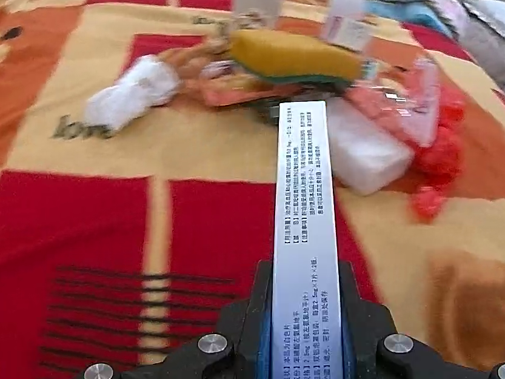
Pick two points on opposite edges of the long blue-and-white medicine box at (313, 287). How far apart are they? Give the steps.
Actual span ≈ 1.8 cm
Edge pixels: (272, 289), (339, 286)
Span in pixels = sqrt((339 - 272)^2 + (289 - 286)^2) = 67 px
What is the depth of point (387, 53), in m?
0.501
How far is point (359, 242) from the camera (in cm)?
24.6
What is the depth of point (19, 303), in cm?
15.6
